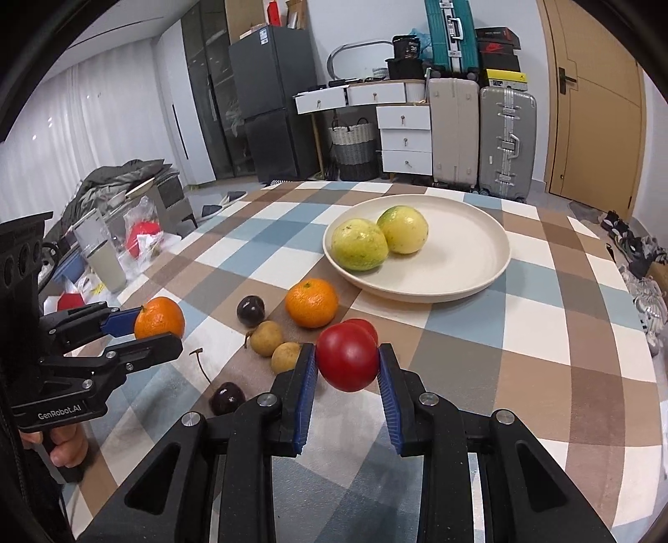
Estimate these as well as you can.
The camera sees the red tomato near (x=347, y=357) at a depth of 10.5 centimeters.
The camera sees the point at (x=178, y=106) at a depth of 193.3 centimeters.
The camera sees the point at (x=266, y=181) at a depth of 214.1 centimeters.
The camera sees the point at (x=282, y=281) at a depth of 26.0 centimeters.
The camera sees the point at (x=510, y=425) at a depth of 6.1 centimeters.
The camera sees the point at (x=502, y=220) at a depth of 30.0 centimeters.
